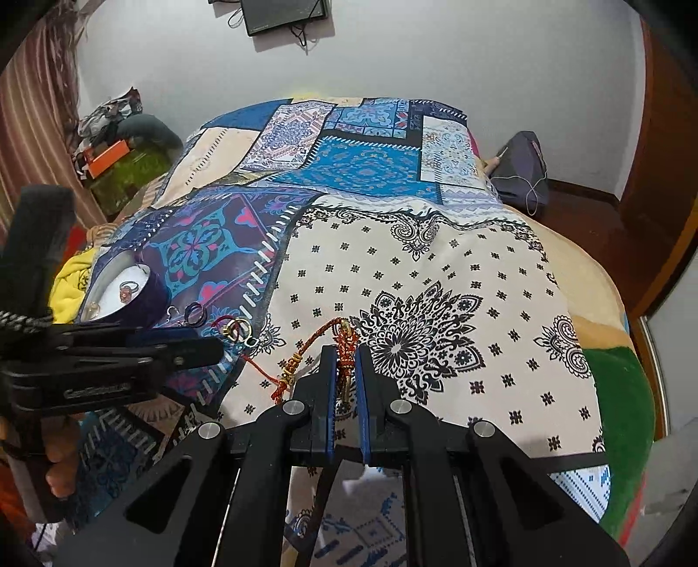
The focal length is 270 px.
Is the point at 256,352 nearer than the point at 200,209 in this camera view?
Yes

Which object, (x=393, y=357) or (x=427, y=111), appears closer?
(x=393, y=357)

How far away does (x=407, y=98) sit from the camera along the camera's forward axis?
1066mm

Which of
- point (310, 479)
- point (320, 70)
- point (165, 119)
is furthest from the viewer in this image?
point (165, 119)

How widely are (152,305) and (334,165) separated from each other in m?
0.418

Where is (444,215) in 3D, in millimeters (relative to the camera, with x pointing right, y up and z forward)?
(96, 68, 230)

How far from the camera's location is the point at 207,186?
1.154 ft

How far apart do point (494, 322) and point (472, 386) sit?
0.040 m

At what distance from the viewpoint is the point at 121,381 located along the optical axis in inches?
3.13

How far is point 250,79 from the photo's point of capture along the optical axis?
1.059 m

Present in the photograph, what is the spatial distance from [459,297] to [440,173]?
0.389m

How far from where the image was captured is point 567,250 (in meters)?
0.173

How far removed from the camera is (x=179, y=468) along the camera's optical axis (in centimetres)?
5.0

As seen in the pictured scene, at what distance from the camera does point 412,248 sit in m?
0.215

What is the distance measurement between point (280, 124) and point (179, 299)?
1.880 ft

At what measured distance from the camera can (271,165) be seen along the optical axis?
509mm

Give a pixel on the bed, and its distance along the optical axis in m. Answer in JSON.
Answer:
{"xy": [436, 271], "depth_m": 0.187}

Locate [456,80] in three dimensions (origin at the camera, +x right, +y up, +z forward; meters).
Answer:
(0.568, 1.014, 0.926)
